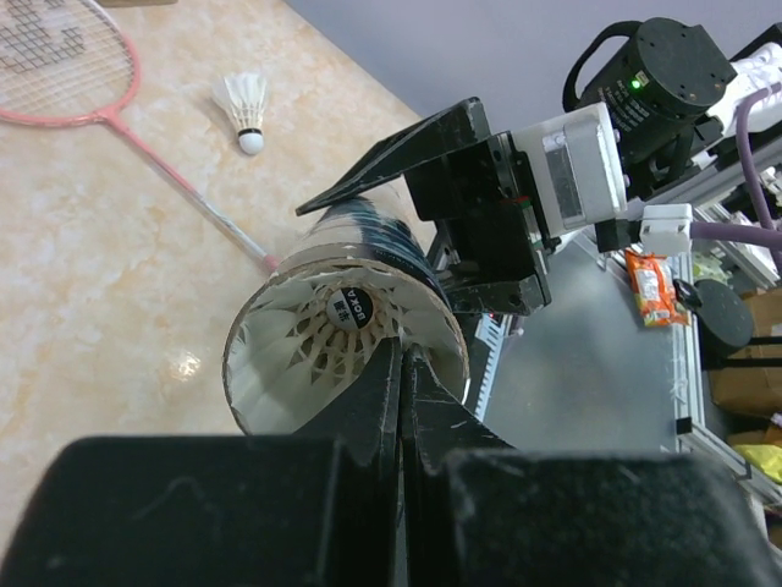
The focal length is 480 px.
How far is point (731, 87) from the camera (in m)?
0.363
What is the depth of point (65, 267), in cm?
40.3
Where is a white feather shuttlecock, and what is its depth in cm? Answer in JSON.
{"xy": [297, 349], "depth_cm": 15.0}
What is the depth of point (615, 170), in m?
0.192
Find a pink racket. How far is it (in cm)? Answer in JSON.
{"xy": [69, 66], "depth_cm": 47.5}
